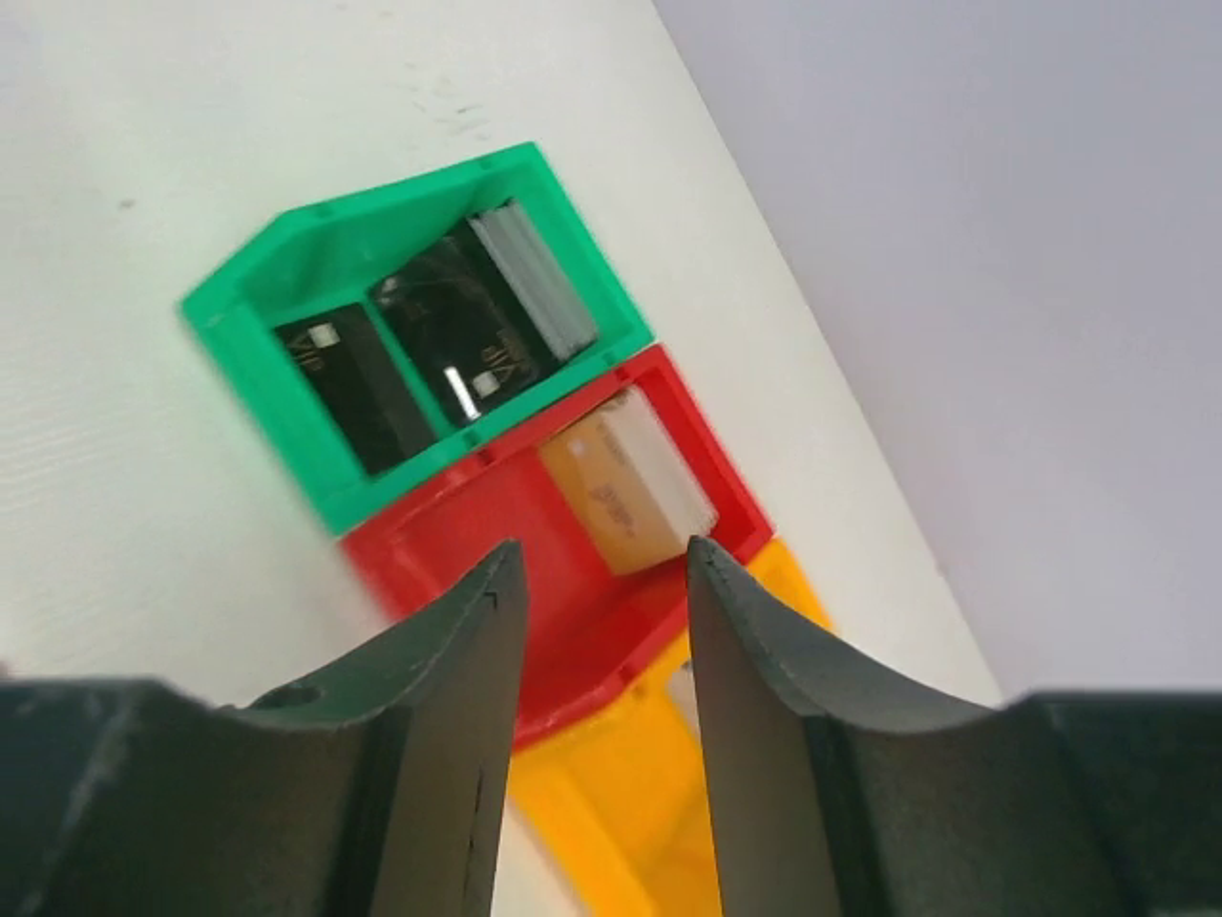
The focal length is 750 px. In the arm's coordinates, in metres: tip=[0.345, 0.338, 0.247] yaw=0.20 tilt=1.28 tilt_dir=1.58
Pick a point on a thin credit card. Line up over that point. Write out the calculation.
Thin credit card: pixel (447, 304)
Where the gripper would land: (332, 654)
Gap right in the picture ≈ 0.031 m
Gap up in the picture ≈ 0.176 m
Picture right, in the arm's axes = (cos(yaw), sin(yaw)) = (cos(0.20), sin(0.20)) = (0.980, 0.199)
Picture up, in the arm's axes = (-sin(yaw), cos(yaw)) = (-0.199, 0.980)
Move = gap right * picture right + gap up * picture up = 0.031 * (0.980, 0.199) + 0.176 * (-0.199, 0.980) = (-0.005, 0.179) m
New position = tip + move = (0.345, 0.338) + (-0.005, 0.179) = (0.340, 0.517) m
Length of the move = sqrt((-0.005)^2 + 0.179^2) = 0.179 m
Lined up to begin with (within 0.02 m)? 0.179 >= 0.02, so no
